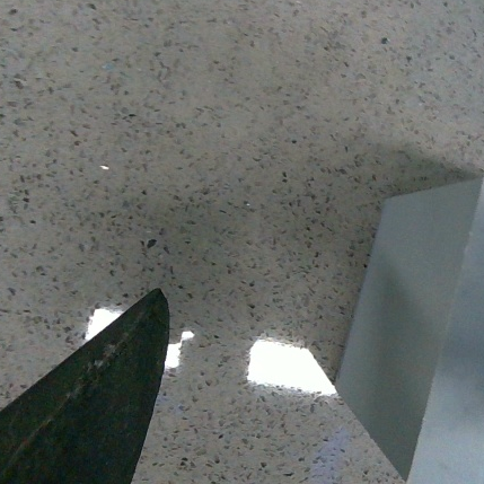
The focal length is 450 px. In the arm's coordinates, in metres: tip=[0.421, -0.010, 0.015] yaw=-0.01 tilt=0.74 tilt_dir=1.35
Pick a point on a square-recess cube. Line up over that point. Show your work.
Square-recess cube: pixel (450, 379)
Where the gripper would land: (284, 305)
Gap right in the image: about 0.035 m
Gap up in the image: about -0.021 m
Image right, in the arm's axes = (cos(yaw), sin(yaw)) = (cos(-0.01), sin(-0.01)) = (1.000, -0.010)
Image up, in the arm's axes = (-sin(yaw), cos(yaw)) = (0.010, 1.000)
Move = gap right * image right + gap up * image up = 0.035 * (1.000, -0.010) + (-0.021) * (0.010, 1.000) = (0.035, -0.021) m
Goal = tip + move = (0.421, -0.010) + (0.035, -0.021) = (0.456, -0.031) m
Length of the move = sqrt(0.035^2 + (-0.021)^2) = 0.041 m
Lined up to begin with (within 0.02 m)? 0.041 >= 0.02, so no
